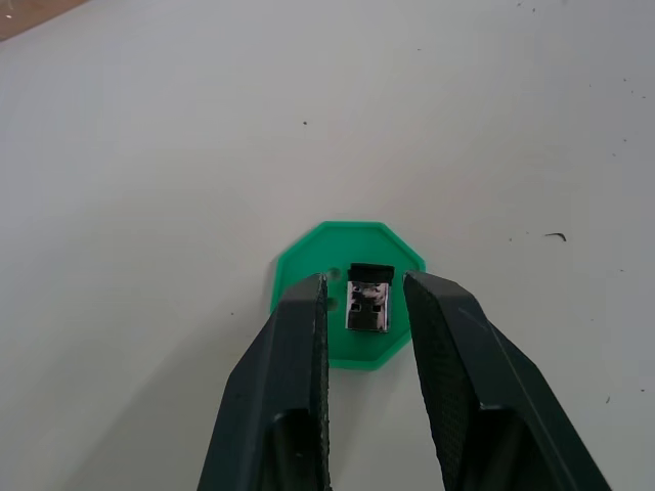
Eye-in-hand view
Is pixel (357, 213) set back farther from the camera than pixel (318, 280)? yes
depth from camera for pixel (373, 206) Maybe 136 mm.
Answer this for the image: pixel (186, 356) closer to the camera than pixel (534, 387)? no
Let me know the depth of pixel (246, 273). The depth is 132 mm.
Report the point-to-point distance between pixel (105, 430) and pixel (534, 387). Roughly 116 mm in a straight line.
